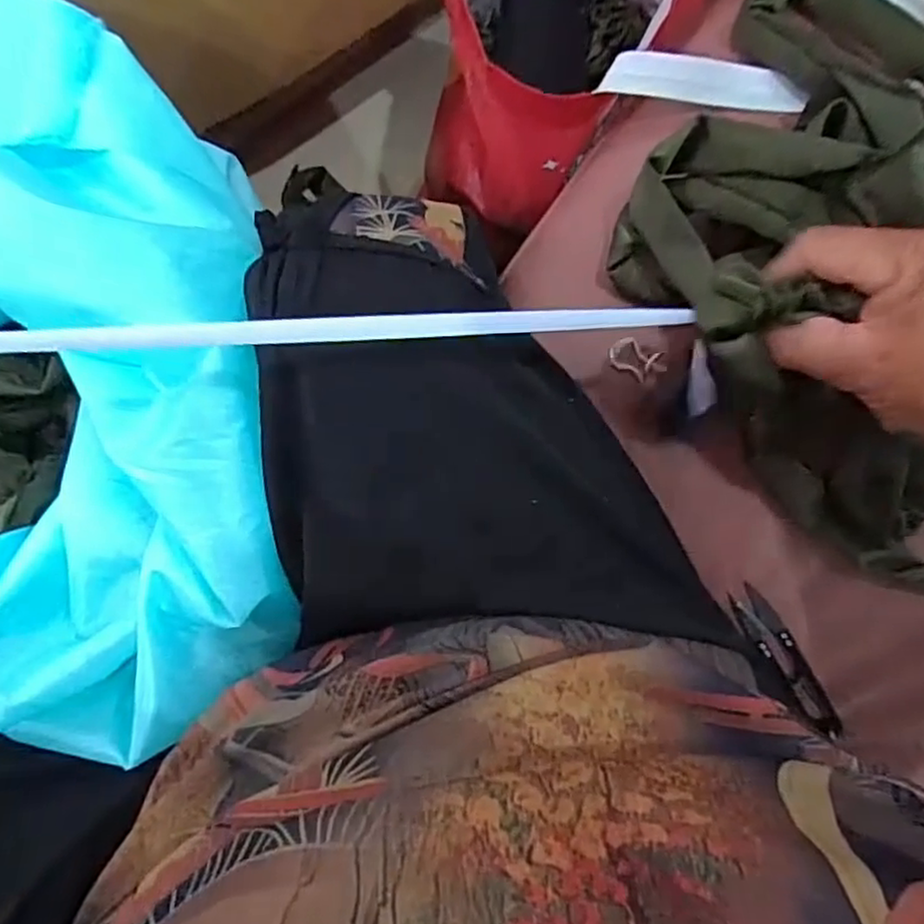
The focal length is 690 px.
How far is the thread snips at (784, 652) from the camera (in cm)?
41.9
